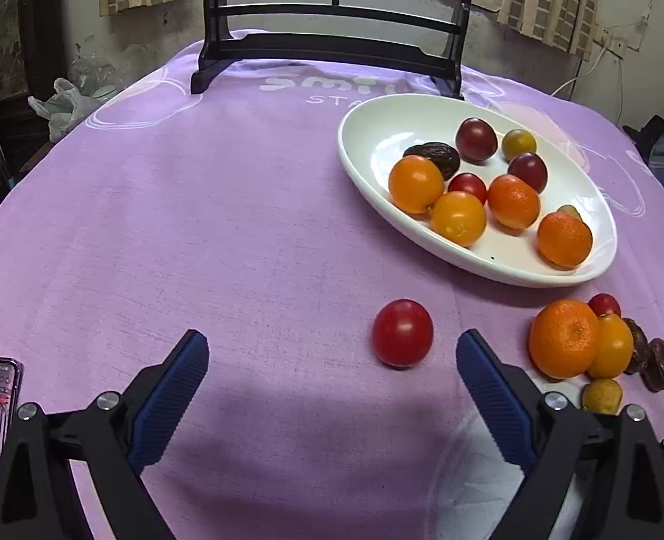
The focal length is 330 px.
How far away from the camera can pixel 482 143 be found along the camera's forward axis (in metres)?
0.25

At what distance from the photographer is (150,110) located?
301 millimetres

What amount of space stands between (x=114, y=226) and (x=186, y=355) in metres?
0.16

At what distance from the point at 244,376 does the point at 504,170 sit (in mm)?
286

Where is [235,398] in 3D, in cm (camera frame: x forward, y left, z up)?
(14.1, 4.5, -6.2)

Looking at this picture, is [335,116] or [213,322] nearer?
[213,322]

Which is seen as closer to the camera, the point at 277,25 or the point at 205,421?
the point at 205,421

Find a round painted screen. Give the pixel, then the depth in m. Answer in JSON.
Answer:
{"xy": [331, 51], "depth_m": 0.374}

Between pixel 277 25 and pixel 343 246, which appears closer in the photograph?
pixel 343 246

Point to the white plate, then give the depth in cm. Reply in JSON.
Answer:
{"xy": [441, 109], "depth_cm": 30.6}

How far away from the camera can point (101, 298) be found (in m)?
0.16

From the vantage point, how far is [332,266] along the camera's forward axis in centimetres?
19.4

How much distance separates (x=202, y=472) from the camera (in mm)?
116

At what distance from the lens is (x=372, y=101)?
0.910 feet

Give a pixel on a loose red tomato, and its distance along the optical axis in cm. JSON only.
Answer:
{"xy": [402, 332], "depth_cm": 14.3}

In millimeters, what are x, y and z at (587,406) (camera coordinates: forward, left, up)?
(136, -152, -86)

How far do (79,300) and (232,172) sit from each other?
0.15 meters

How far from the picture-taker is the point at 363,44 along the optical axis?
364 mm

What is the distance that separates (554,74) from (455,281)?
1148 mm

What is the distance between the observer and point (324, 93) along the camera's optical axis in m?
0.34
